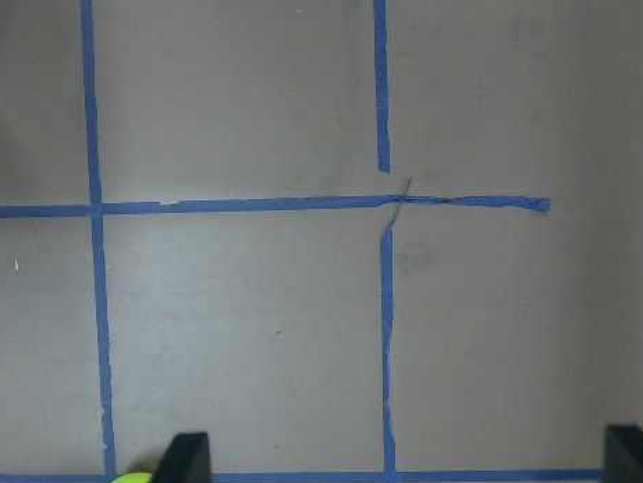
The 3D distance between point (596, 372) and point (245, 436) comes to 12 in.
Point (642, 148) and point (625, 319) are 6 in apart.
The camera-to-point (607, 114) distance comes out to 20 in.
